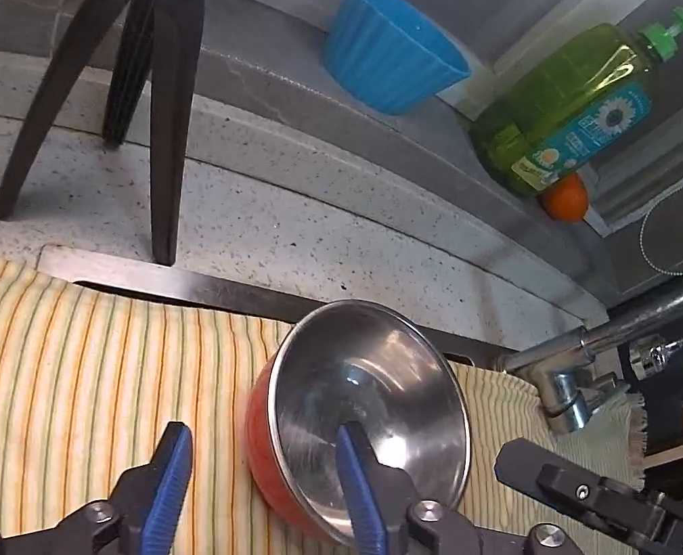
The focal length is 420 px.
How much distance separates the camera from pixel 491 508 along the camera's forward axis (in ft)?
0.841

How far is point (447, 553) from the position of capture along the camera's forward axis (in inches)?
2.47

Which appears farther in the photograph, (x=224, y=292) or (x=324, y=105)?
(x=324, y=105)

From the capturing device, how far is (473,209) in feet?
1.242

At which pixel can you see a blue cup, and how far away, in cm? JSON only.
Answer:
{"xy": [384, 50], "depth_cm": 24.5}

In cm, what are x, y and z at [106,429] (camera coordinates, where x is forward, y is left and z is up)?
(14.2, 9.4, -6.1)

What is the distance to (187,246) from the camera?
0.798 feet

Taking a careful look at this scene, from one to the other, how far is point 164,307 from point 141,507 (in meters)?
0.144

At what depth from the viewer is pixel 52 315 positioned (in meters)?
0.150

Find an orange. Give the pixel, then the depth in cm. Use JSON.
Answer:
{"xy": [566, 197], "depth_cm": 41.9}

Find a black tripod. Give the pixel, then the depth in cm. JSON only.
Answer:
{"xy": [138, 58], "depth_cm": 16.1}

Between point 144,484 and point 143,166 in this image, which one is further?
point 143,166

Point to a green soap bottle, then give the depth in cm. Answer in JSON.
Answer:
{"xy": [572, 112], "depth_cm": 30.0}

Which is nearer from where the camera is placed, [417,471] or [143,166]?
[417,471]

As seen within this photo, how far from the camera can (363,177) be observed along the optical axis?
1.044ft

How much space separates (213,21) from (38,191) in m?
0.160

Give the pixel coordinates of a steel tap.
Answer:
(648, 322)

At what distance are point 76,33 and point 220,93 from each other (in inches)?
5.31

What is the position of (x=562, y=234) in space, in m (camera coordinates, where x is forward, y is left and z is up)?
(0.461, -0.273, 0.058)

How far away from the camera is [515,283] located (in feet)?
1.614

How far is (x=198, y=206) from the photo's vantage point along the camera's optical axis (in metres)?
0.263

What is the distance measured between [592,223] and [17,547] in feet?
2.459
